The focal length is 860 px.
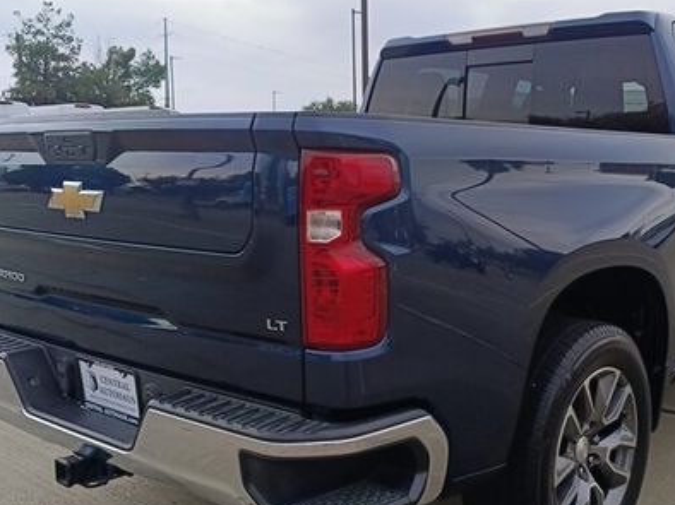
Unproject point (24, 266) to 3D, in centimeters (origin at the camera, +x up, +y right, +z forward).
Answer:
(-5, -104, 301)

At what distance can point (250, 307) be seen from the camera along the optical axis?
2218 millimetres

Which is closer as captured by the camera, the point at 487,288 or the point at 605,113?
the point at 487,288

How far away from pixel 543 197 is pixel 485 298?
0.41 m

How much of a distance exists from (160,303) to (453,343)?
83 cm

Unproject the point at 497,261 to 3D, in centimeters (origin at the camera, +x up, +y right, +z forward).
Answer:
(-2, 44, 235)

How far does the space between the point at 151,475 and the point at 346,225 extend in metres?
0.92

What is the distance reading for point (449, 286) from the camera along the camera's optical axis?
2.23m

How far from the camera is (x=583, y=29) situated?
362 cm

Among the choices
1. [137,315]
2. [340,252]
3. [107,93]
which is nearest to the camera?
[340,252]

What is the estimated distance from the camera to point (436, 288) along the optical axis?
86.7 inches

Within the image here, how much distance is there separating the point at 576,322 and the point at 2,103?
19.7 meters

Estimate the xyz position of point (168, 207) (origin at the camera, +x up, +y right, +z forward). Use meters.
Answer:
(0.12, -0.45, 2.37)

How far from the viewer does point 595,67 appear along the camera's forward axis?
11.8ft

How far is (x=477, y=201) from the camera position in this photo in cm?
232

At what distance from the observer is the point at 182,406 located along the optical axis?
89.9 inches

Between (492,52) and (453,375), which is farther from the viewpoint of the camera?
(492,52)

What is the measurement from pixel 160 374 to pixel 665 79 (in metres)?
2.30

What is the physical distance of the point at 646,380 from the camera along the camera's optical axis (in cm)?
296

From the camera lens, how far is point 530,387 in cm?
256

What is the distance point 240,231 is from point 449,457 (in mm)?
819

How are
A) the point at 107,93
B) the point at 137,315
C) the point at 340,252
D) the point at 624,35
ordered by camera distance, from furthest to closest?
1. the point at 107,93
2. the point at 624,35
3. the point at 137,315
4. the point at 340,252

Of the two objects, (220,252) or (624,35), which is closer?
(220,252)
